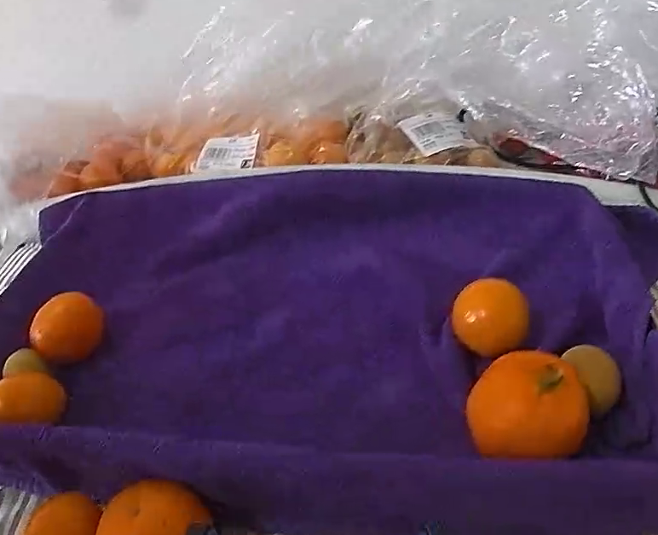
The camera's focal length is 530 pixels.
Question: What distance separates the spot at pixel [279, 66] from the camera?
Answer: about 42.8 cm

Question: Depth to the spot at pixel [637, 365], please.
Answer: about 18.4 cm

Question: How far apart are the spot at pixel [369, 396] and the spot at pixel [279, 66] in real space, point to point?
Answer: about 31.9 cm

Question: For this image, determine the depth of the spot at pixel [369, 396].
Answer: about 21.0 cm

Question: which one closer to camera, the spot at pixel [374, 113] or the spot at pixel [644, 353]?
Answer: the spot at pixel [644, 353]

